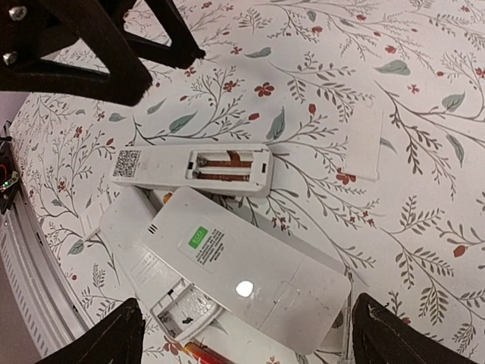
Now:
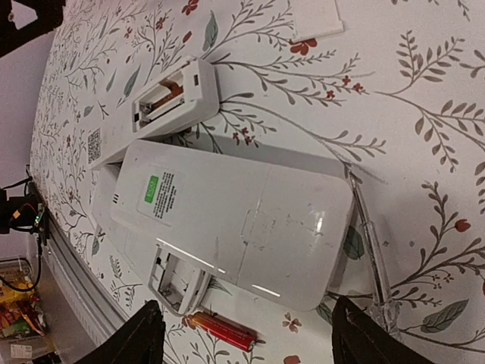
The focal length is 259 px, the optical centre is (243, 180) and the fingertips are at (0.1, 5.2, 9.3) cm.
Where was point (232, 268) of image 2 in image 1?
[259, 316]
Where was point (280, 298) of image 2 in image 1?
[289, 343]
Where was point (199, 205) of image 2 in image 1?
[243, 266]
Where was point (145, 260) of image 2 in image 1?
[157, 288]
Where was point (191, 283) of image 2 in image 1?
[200, 319]
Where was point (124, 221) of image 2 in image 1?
[158, 252]
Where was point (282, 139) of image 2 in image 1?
[309, 236]
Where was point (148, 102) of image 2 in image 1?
[204, 157]
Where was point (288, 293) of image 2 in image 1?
[295, 341]
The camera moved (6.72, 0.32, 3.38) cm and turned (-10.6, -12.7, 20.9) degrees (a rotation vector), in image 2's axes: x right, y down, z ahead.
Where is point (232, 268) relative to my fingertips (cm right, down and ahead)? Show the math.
In image 1: (259, 316)
Lens distortion: too large to triangulate
Depth ≈ 10.5 cm
Right of the camera = (x − centre x) × depth / focal length = (232 − 243) × 10.5 / 259 = -0.4 cm
Down from the camera = (y − centre y) × depth / focal length = (268 − 180) × 10.5 / 259 = 3.6 cm
From the fingertips = (right, down, depth) − fingertips = (-0.4, 3.6, 10.5) − (0.1, 5.2, 9.3) = (-0.5, -1.6, 1.2) cm
Would closing now pinch that exact spot? no
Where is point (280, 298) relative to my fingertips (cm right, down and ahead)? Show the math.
In image 1: (289, 343)
Lens distortion: too large to triangulate
Depth ≈ 9.3 cm
Right of the camera ≈ 1.4 cm
Down from the camera ≈ 4.6 cm
From the fingertips = (right, down, depth) − fingertips = (1.4, 4.6, 9.3) − (0.1, 5.2, 9.3) = (1.3, -0.6, 0.0) cm
Would closing now pinch that exact spot? yes
